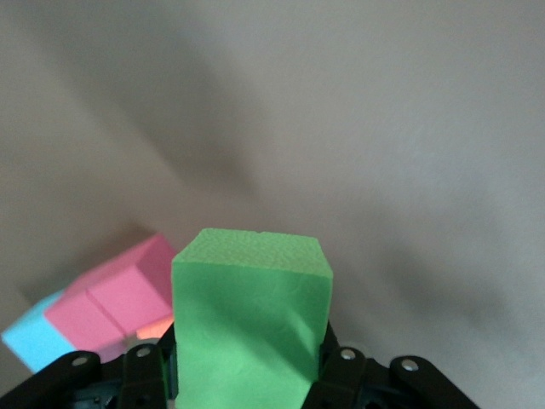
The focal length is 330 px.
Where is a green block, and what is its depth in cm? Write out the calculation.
Position in the image: (252, 291)
Edge pixels: (174, 319), (327, 319)
Size in pixels = 327 - 174 = 153 px
Actual size ≈ 5.7 cm
Depth = focal length * actual size / size in pixels = 330 * 5.7 / 153 = 12.3 cm
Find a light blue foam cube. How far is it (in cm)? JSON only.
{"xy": [32, 338], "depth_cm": 32.1}
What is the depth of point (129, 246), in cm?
34.7
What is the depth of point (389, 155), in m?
0.291
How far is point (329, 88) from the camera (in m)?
0.273
